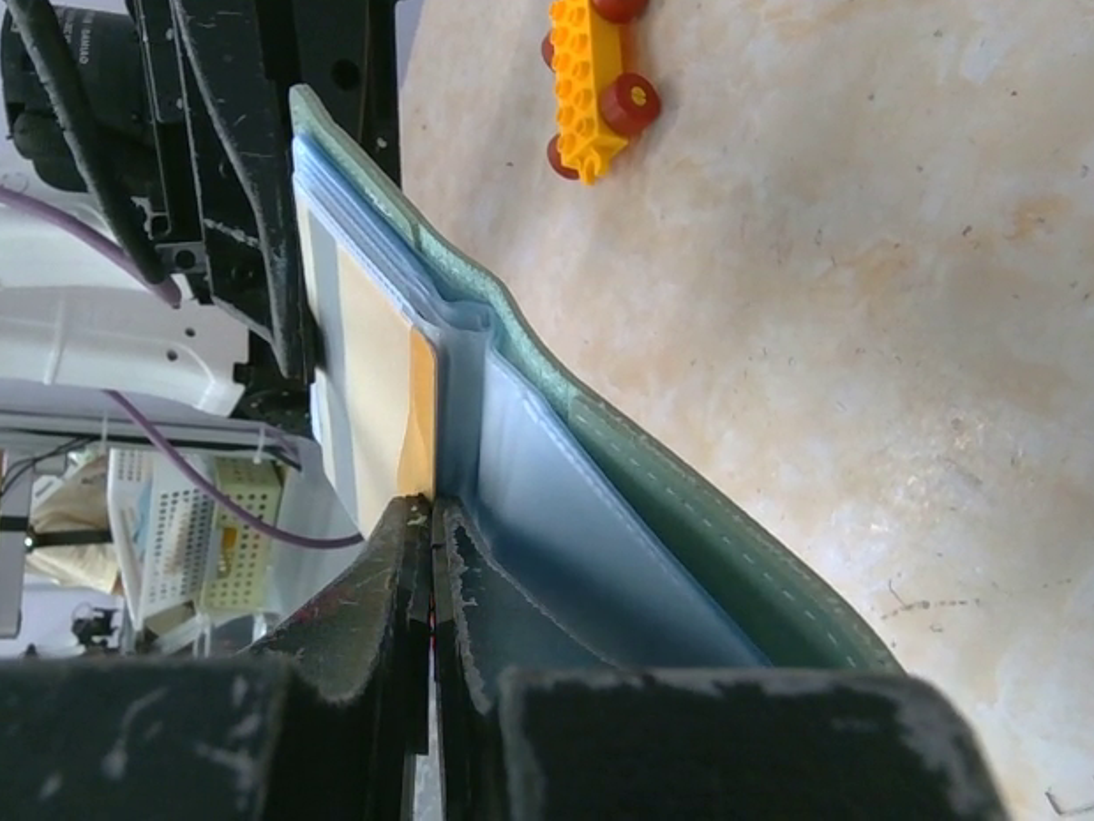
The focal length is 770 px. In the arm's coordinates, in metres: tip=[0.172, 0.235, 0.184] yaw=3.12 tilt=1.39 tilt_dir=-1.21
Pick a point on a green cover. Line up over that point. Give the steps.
Green cover: pixel (810, 634)
Where the gripper would land: (969, 545)
Gap right in the image: about 0.073 m, ignoring height (the point only appears left of the landing spot because of the viewpoint)
Gap up in the image: about -0.023 m
Image right, in the arm's axes = (cos(yaw), sin(yaw)) = (cos(3.12), sin(3.12)) = (-1.000, 0.022)
Image up, in the arm's axes = (-sin(yaw), cos(yaw)) = (-0.022, -1.000)
Move = gap right * image right + gap up * image up = 0.073 * (-1.000, 0.022) + (-0.023) * (-0.022, -1.000) = (-0.072, 0.025) m
Target = tip + move = (0.172, 0.235) + (-0.072, 0.025) = (0.100, 0.260) m
Length of the move = sqrt((-0.072)^2 + 0.025^2) = 0.076 m
Lined up before moving (within 0.02 m)? 0.076 >= 0.02, so no
